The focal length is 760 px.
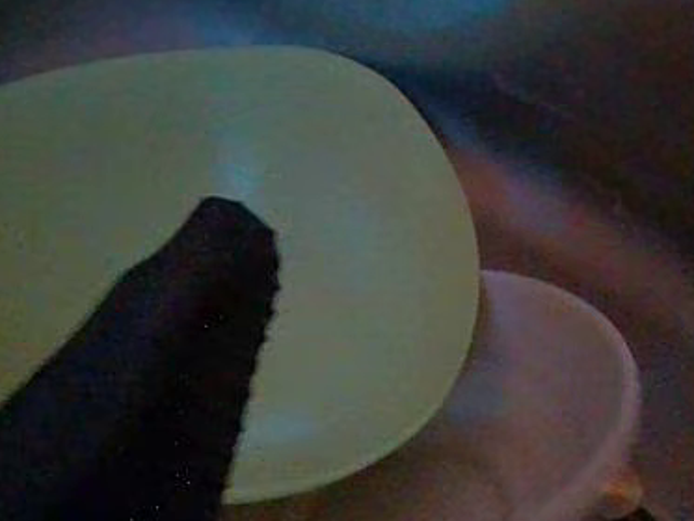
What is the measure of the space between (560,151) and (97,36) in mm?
217

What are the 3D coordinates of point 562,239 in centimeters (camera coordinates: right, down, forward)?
(10.6, -1.0, 35.5)

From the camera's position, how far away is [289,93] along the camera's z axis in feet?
1.119

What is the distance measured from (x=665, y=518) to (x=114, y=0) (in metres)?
0.329

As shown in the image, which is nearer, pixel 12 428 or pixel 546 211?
pixel 12 428

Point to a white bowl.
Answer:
(499, 473)

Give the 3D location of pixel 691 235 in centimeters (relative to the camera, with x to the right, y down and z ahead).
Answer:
(16.4, -1.1, 33.6)

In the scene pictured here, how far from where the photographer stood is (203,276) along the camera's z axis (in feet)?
0.268

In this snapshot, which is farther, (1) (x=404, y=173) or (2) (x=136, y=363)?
(1) (x=404, y=173)

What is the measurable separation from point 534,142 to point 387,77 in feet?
0.253

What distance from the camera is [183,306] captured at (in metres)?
0.076

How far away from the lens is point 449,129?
352mm

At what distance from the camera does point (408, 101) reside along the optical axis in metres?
0.337

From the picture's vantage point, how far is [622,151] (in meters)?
0.329

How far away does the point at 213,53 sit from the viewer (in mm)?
346

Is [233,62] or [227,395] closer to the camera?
[227,395]

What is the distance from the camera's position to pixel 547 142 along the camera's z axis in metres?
0.342

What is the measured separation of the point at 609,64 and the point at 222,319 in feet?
0.888
